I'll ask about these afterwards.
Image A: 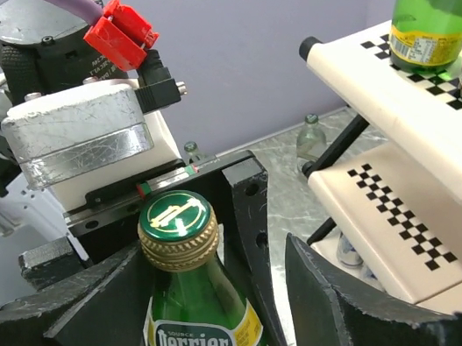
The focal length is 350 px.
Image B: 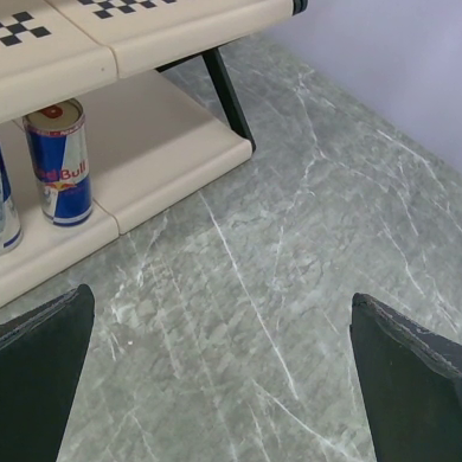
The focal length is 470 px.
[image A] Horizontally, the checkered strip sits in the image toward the right.
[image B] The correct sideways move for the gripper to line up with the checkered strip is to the left.
